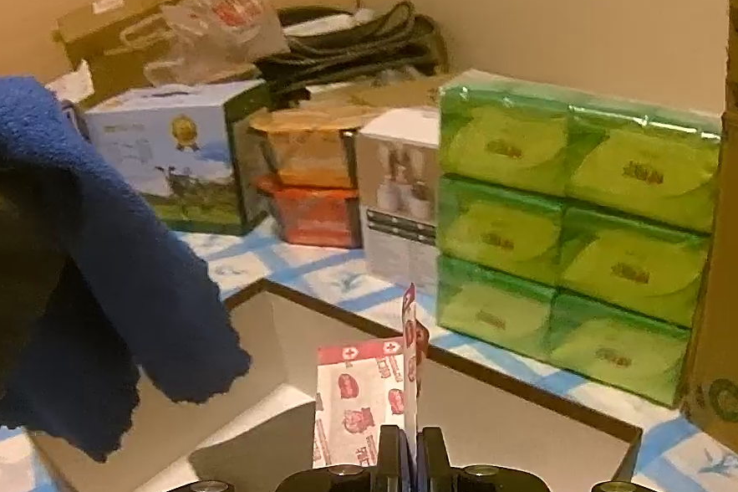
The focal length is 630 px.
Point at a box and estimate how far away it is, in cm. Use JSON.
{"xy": [398, 145], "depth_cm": 64.2}
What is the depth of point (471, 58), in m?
1.43
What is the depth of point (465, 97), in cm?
54.0
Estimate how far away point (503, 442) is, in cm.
42.2
